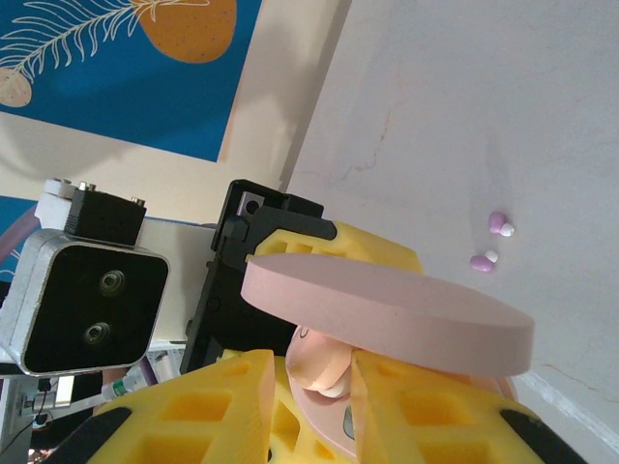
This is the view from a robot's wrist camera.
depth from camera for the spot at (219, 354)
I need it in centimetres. 15.8
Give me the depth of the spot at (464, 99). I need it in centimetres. 42.3
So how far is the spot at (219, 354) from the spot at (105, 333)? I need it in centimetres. 4.4
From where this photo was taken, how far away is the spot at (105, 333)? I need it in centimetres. 14.0
